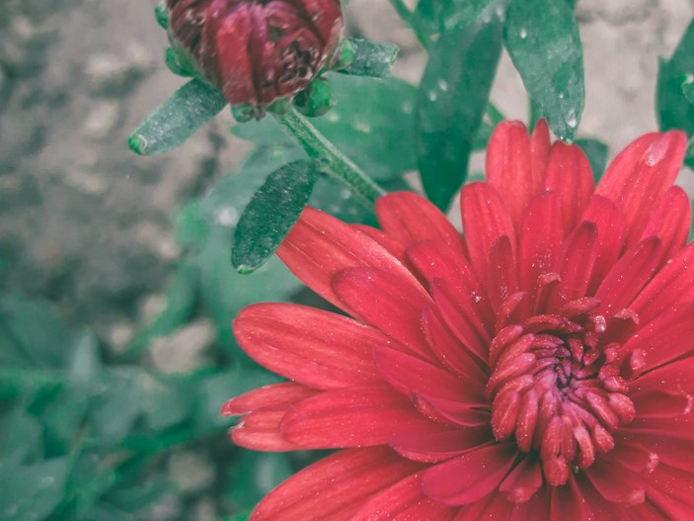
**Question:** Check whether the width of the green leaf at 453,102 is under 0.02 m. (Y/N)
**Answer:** Y

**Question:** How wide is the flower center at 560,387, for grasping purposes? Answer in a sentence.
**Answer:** The real-world width of the flower center at 560,387 is close to 0.018 m.

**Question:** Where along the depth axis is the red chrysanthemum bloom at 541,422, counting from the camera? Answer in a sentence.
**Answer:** In camera coordinates, the red chrysanthemum bloom at 541,422 has a depth of 0.129 m.

